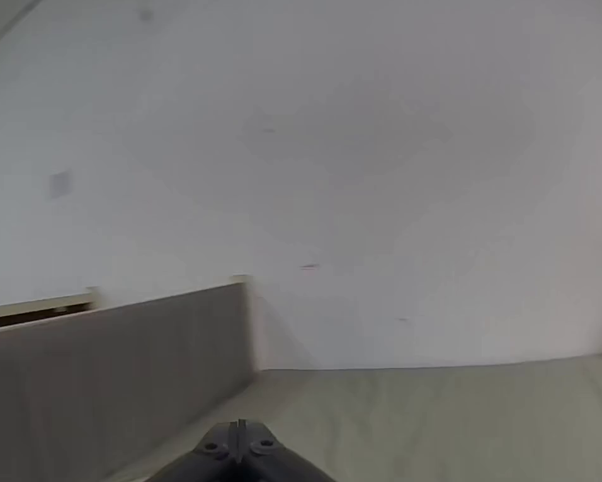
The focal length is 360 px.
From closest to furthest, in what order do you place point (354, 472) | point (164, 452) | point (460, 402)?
point (354, 472) < point (164, 452) < point (460, 402)

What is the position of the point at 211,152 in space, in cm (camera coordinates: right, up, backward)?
(-36.6, 37.6, -144.5)

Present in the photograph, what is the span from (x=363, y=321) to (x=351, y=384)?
0.815 feet

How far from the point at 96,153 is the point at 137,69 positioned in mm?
489

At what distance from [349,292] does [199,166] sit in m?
0.799

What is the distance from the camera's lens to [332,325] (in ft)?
4.274

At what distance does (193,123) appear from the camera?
4.817 feet

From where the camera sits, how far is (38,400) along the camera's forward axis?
45.2 cm

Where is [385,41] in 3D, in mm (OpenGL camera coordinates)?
(352, 766, -1251)

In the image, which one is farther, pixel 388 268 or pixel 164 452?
pixel 388 268

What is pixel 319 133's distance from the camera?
1323 millimetres

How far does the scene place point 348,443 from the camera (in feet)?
2.345

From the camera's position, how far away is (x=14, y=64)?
6.285 ft

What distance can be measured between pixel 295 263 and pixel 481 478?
3.184 feet

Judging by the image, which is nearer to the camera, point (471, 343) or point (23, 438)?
point (23, 438)

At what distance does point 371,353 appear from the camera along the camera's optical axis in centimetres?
125.7

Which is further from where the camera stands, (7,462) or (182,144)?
(182,144)

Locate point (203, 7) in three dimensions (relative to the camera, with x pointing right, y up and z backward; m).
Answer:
(-0.411, 1.139, -1.463)

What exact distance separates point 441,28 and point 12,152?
102.42 inches

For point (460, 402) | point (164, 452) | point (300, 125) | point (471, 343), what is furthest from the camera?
point (300, 125)

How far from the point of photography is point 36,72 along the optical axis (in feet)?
5.938

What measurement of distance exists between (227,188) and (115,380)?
0.940 m

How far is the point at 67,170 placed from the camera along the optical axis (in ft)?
5.561
